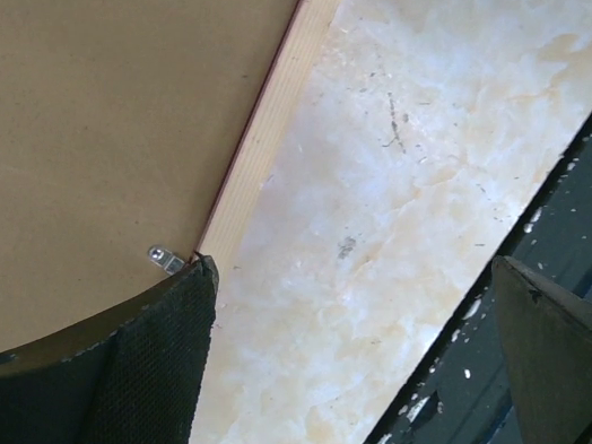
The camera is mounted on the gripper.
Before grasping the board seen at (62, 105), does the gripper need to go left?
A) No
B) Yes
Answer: B) Yes
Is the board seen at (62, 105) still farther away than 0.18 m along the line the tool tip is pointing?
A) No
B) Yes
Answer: A) No
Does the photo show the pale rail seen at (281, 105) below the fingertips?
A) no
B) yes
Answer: A) no
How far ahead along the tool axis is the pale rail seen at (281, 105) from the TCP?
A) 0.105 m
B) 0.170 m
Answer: A) 0.105 m
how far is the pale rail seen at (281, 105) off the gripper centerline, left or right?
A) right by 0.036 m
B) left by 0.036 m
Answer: B) left by 0.036 m
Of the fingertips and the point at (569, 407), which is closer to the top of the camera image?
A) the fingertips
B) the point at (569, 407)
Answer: A) the fingertips
